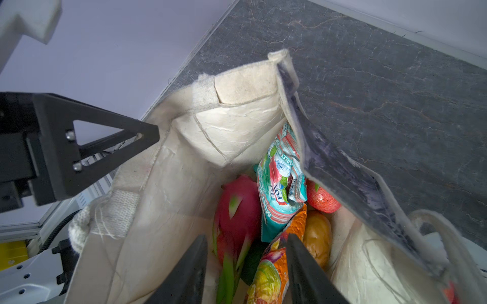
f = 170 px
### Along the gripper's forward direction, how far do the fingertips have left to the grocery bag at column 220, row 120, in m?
0.116 meters ahead.

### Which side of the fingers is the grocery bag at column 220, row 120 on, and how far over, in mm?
Roughly 25 millimeters to the left for the grocery bag at column 220, row 120.

